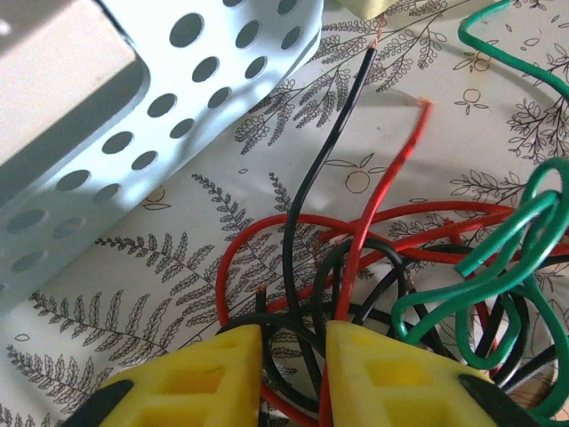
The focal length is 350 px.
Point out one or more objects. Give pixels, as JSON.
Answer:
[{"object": "green cable", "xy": [516, 240]}]

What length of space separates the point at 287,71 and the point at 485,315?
4.14 inches

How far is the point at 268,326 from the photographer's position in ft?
0.365

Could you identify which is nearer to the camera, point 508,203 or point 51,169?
point 51,169

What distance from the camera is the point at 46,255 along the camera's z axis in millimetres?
105

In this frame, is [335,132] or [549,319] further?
[335,132]

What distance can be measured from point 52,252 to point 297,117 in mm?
92

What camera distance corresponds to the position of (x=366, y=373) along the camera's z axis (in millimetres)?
66

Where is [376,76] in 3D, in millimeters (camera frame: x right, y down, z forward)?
(33, -51, 128)

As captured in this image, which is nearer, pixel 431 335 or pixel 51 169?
pixel 51 169

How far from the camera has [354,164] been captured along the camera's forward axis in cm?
12.2

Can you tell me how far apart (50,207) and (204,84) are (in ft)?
0.168

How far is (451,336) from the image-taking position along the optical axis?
0.357ft

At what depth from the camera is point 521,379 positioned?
10.1 centimetres

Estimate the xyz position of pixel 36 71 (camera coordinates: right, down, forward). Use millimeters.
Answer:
(-33, -19, 45)

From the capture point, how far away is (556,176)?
0.115 m

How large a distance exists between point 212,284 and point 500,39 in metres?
0.137

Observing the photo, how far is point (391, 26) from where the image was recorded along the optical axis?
0.131 meters
